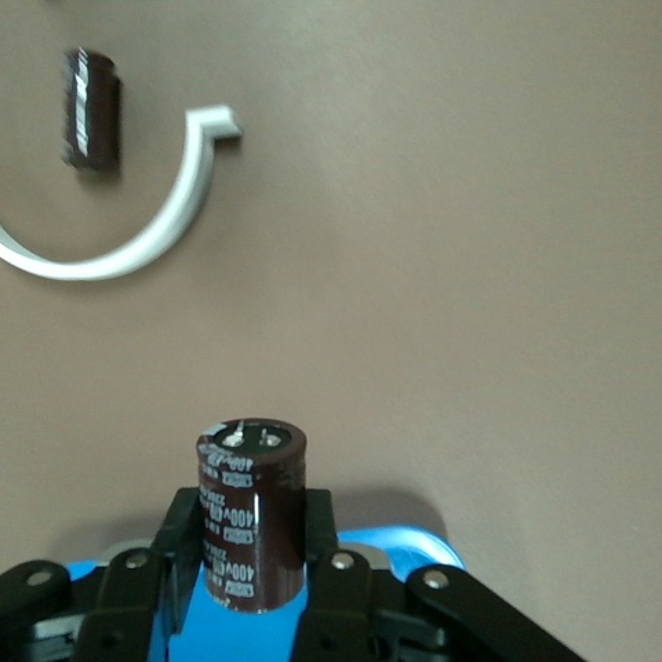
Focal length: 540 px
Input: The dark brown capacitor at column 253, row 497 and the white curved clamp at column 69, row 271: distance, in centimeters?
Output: 23.0 centimetres
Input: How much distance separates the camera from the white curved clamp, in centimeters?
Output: 31.6 centimetres
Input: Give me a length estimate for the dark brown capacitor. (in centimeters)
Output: 5.1 centimetres
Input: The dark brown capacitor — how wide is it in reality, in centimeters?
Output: 2.7 centimetres
